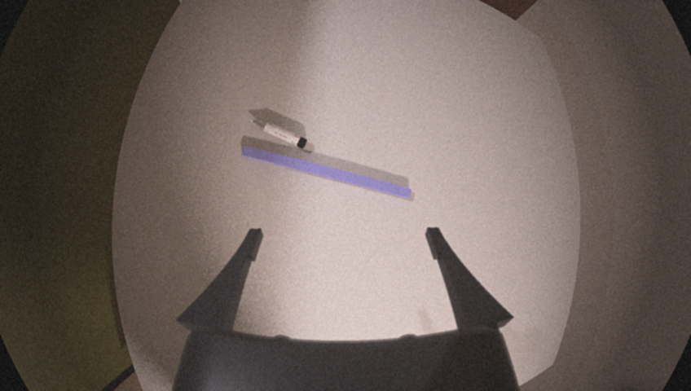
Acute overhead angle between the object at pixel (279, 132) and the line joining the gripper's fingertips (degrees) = 25
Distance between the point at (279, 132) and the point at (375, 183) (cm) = 14
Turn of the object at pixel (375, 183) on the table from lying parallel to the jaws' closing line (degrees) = 14
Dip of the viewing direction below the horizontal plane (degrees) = 80
